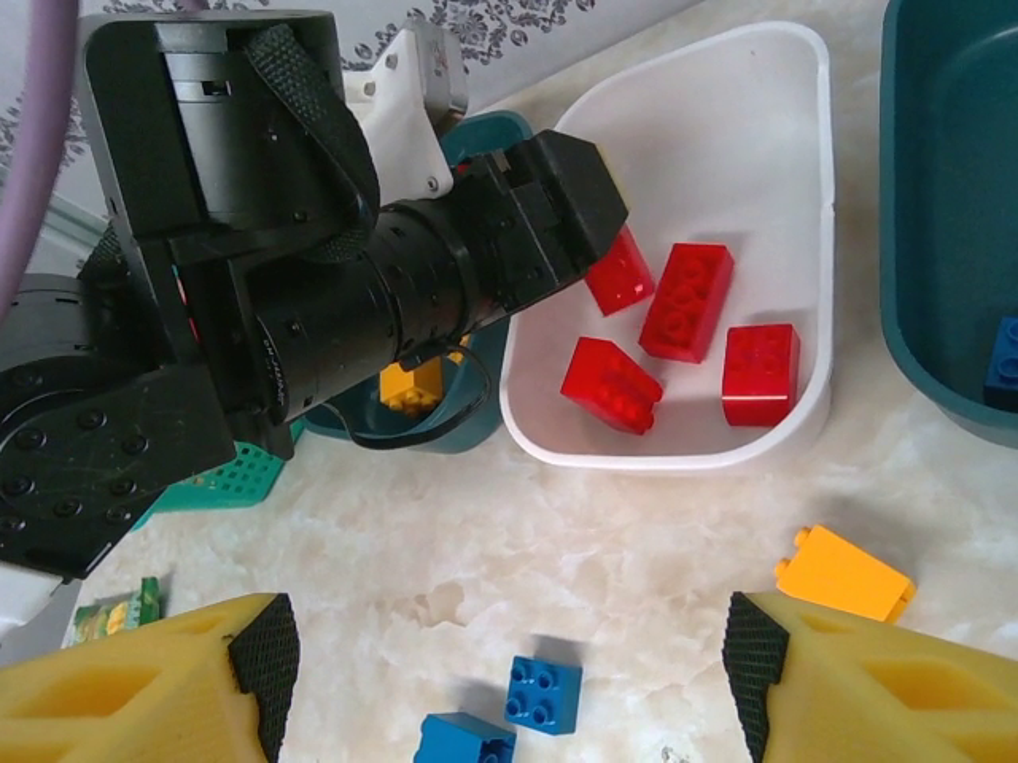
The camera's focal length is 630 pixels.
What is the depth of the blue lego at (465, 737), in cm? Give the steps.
True size ≈ 4.8 cm
Edges: (422, 737), (514, 737)
Apparent size = 514 − 422 = 92 px
Distance = focal length × true size ÷ apparent size = 630 × 4.8 ÷ 92 = 32.9 cm
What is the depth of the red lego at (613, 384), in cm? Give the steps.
True size ≈ 3.3 cm
Edges: (595, 413), (631, 359)
Apparent size = √((631 − 595)² + (413 − 359)²) = 65 px
Distance = focal length × true size ÷ apparent size = 630 × 3.3 ÷ 65 = 32.0 cm
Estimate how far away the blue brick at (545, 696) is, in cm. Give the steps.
True size ≈ 3.6 cm
Edges: (508, 691), (578, 702)
Apparent size = √((578 − 508)² + (702 − 691)²) = 71 px
Distance = focal length × true size ÷ apparent size = 630 × 3.6 ÷ 71 = 31.9 cm
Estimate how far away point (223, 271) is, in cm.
17.6
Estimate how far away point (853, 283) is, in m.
0.317
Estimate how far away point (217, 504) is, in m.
0.496
